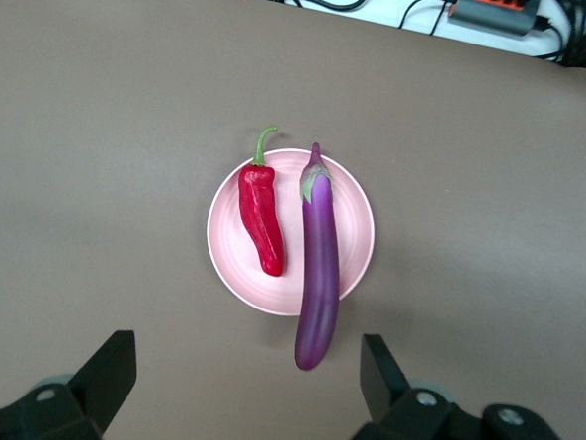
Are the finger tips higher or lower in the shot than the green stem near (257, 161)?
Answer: lower
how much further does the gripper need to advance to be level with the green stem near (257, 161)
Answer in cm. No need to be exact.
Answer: 29 centimeters
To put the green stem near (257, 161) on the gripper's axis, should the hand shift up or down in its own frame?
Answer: up
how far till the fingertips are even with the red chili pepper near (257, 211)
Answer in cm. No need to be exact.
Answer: 28 centimeters
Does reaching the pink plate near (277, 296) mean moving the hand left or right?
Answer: right
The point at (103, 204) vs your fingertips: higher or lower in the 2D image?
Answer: higher
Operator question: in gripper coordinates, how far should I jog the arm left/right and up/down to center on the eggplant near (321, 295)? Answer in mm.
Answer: 62 millimeters right / 50 millimeters down
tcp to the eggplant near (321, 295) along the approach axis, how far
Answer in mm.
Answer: 244 millimeters
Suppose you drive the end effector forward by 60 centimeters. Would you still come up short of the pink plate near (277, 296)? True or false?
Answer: false
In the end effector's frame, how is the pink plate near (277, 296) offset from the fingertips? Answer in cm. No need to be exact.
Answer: 1 centimeter right / 7 centimeters down / 30 centimeters forward
